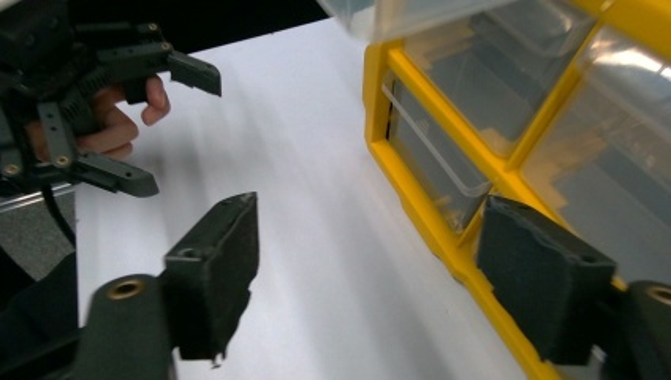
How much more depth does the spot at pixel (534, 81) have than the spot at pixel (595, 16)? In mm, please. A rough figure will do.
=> 36
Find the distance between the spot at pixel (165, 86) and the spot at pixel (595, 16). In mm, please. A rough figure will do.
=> 419
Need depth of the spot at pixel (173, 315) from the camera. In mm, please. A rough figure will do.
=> 69
